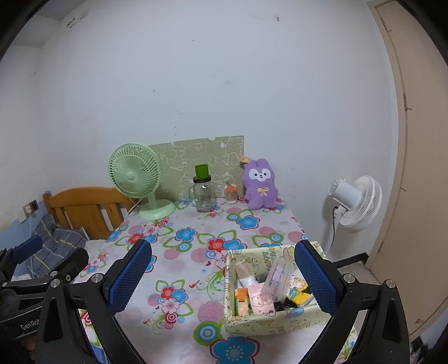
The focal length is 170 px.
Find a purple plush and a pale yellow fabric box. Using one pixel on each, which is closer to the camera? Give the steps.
Purple plush: at (262, 192), depth ≈ 66.3 cm
Pale yellow fabric box: at (294, 319), depth ≈ 18.9 cm
Compare the depths: 18.9 < 66.3
Answer: pale yellow fabric box
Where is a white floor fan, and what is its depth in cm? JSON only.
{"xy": [360, 200], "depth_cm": 60.0}
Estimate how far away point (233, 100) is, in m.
0.664
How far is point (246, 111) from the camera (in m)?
0.681
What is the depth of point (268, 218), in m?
0.608
